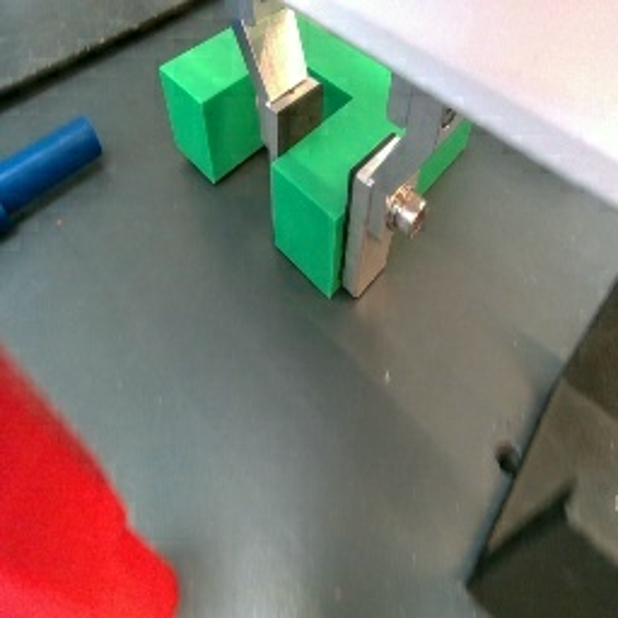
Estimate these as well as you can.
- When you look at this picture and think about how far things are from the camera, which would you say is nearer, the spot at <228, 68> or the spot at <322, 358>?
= spot at <322, 358>
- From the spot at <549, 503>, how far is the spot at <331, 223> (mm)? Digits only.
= 86
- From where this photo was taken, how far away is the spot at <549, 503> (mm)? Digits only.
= 67
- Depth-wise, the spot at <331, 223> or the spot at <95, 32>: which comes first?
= spot at <331, 223>
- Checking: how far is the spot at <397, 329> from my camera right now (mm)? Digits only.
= 135
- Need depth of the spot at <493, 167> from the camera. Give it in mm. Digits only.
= 177
